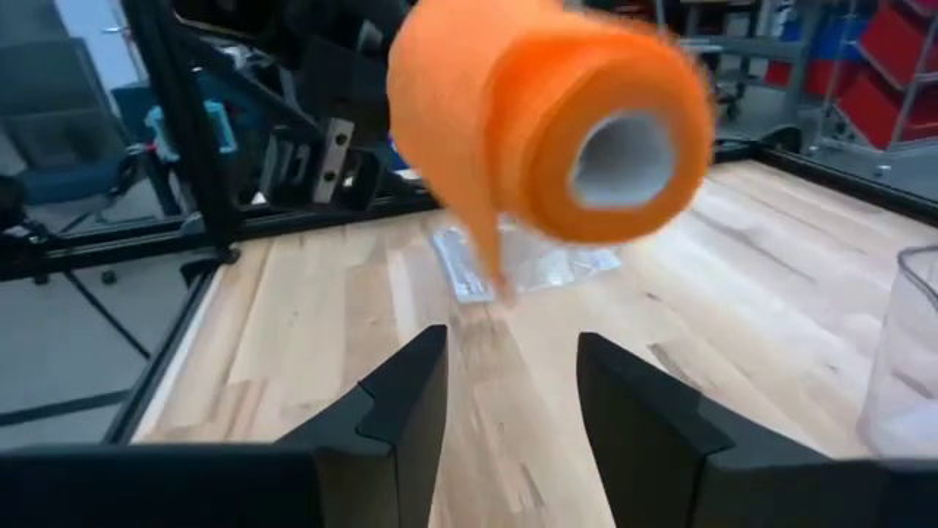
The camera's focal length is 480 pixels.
(1) In the photo, which way is toward the roll for the gripper, vertically speaking?
Solution: Up.
(2) Which way should the gripper move sideways to line up with the pale hollow core, left or right?
Solution: Right.
(3) Considering only down and up in the image, which one brings the gripper closer to the pale hollow core?
Solution: Up.
